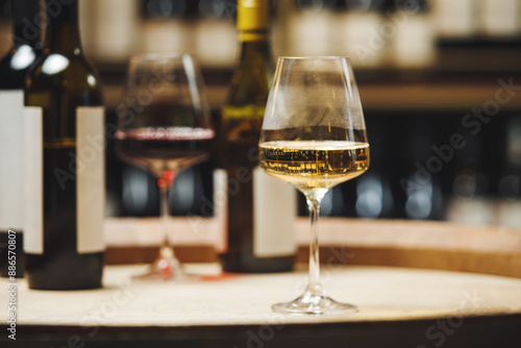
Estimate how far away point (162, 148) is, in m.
1.582
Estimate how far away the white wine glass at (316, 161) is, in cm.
135.0
